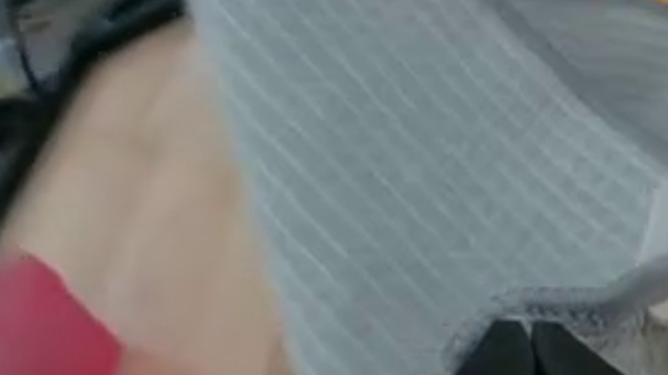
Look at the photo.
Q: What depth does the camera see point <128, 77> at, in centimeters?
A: 68.4
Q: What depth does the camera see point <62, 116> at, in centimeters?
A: 71.1
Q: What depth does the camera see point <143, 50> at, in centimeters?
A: 70.5
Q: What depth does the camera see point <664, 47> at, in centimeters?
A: 28.4
